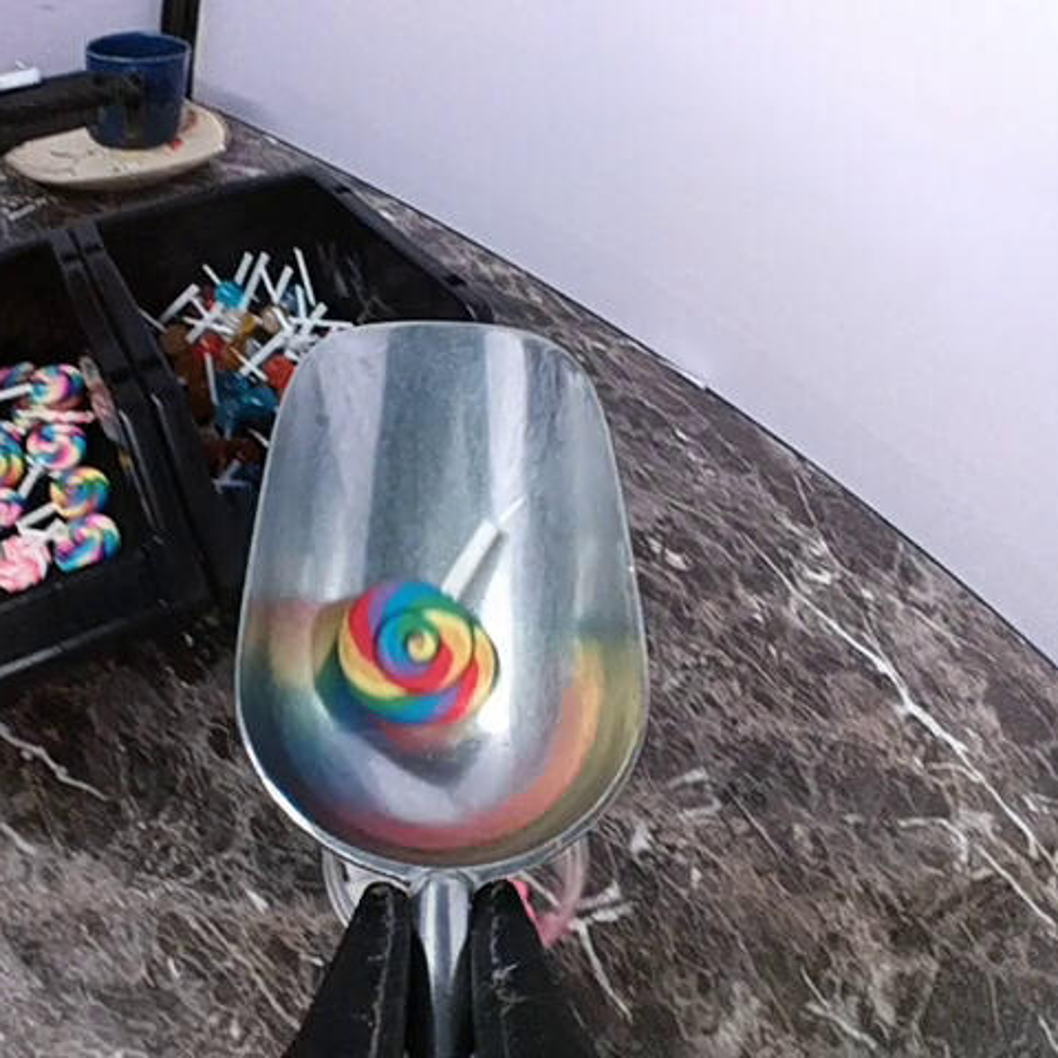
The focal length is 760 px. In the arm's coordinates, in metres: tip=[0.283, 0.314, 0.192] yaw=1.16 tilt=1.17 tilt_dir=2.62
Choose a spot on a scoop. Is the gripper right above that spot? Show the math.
Scoop: pixel (444, 452)
Spot straight below the gripper: (437, 913)
Offset right in the image ≈ -0.002 m
Offset up in the image ≈ 0.073 m
Image right, in the arm's axes = (cos(yaw), sin(yaw)) = (cos(1.16), sin(1.16)) = (0.399, 0.917)
Image up, in the arm's axes = (-sin(yaw), cos(yaw)) = (-0.917, 0.399)
Move = offset right * image right + offset up * image up = -0.002 * (0.399, 0.917) + 0.073 * (-0.917, 0.399) = (-0.068, 0.027) m
New position = tip + move = (0.283, 0.314) + (-0.068, 0.027) = (0.215, 0.341) m
Distance to move = sqrt((-0.068)^2 + 0.027^2) = 0.073 m
Lined up (within 0.02 m)? 0.073 >= 0.02, so no
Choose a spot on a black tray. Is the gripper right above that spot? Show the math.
Black tray: pixel (144, 252)
Spot straight below the gripper: (437, 913)
Offset right in the image ≈ -0.114 m
Offset up in the image ≈ 0.267 m
Image right, in the arm's axes = (cos(yaw), sin(yaw)) = (cos(1.16), sin(1.16)) = (0.399, 0.917)
Image up, in the arm's axes = (-sin(yaw), cos(yaw)) = (-0.917, 0.399)
Move = offset right * image right + offset up * image up = -0.114 * (0.399, 0.917) + 0.267 * (-0.917, 0.399) = (-0.290, 0.002) m
New position = tip + move = (0.283, 0.314) + (-0.290, 0.002) = (-0.007, 0.316) m
Distance to move = sqrt((-0.290)^2 + 0.002^2) = 0.290 m
Lined up (within 0.02 m)? 0.290 >= 0.02, so no
